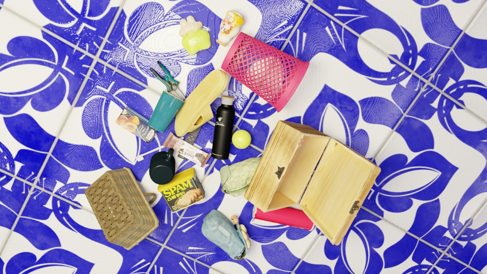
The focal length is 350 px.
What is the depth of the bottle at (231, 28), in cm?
108.8
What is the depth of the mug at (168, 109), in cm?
112.1
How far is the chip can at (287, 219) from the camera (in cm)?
127.4
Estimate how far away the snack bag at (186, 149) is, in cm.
119.2
